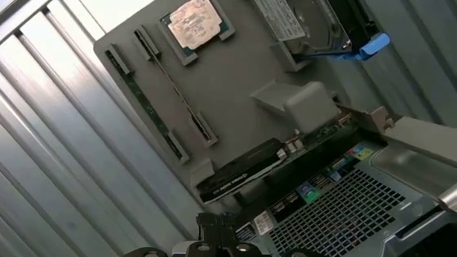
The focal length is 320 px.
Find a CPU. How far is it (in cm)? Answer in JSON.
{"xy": [193, 22], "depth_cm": 32.8}
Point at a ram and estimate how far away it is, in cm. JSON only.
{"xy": [148, 108], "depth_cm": 34.1}
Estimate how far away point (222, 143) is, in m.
0.362
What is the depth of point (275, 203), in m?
0.364
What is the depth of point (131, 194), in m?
0.382
